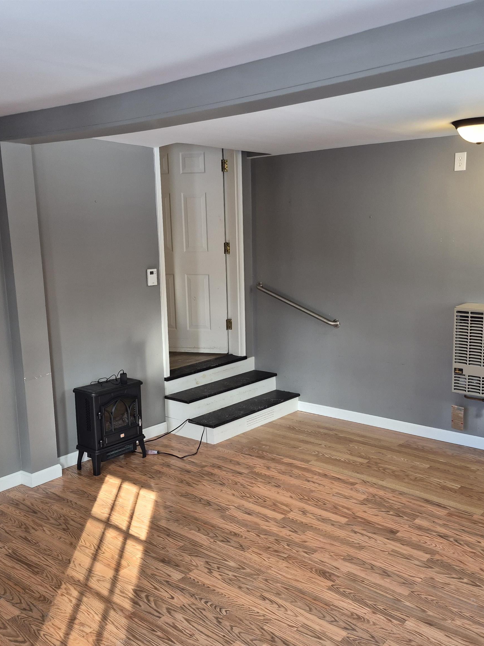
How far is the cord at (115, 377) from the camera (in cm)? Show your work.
Edges: (90, 382), (127, 382)
Physical size ≈ 25.7 cm
Apparent size = 127 - 90 = 37 px
Focal length ≈ 570 px
Depth = focal length · physical size / apparent size = 570 · 25.7 / 37 = 395.9 cm
